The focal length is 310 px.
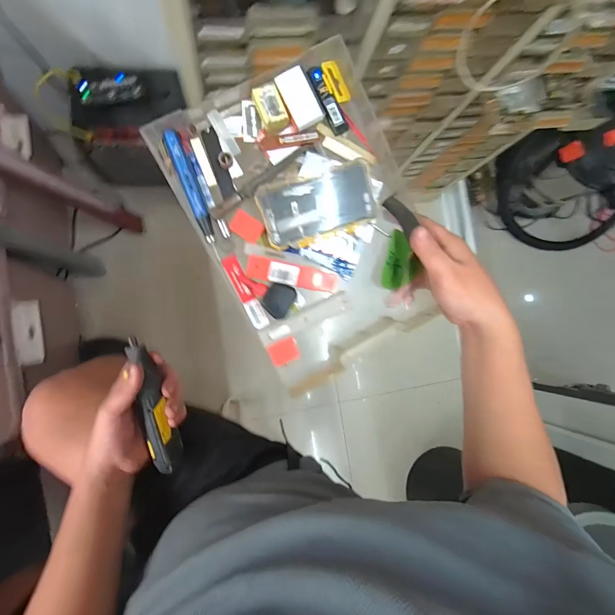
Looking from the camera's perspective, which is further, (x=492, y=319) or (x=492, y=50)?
(x=492, y=50)

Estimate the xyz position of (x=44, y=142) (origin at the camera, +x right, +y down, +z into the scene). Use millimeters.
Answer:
(-786, -492, 899)

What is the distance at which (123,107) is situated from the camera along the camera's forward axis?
0.799 meters

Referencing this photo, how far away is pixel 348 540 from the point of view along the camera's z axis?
26.4 cm

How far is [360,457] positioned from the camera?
1.089 m

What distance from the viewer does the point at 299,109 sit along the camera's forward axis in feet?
1.136

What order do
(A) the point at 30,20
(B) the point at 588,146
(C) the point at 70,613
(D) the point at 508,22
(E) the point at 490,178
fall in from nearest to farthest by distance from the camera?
(C) the point at 70,613 < (D) the point at 508,22 < (A) the point at 30,20 < (B) the point at 588,146 < (E) the point at 490,178

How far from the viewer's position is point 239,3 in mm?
427

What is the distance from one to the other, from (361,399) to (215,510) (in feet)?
2.584

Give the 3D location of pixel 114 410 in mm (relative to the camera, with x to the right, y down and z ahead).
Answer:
(-234, 124, 366)

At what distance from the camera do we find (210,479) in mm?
438

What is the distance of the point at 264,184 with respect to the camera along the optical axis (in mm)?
343

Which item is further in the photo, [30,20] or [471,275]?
[30,20]

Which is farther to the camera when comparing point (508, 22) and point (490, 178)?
point (490, 178)

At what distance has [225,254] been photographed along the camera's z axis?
1.159ft

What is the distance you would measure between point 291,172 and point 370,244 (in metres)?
0.128

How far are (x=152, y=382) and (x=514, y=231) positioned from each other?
1.534m

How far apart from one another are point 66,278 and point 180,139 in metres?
0.908

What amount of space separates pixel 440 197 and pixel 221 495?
1.168m

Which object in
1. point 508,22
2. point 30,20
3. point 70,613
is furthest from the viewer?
point 30,20

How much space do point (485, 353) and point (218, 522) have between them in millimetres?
370

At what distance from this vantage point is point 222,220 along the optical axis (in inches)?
13.73

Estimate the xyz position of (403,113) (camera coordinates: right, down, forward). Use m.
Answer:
(0.190, -0.388, 0.638)
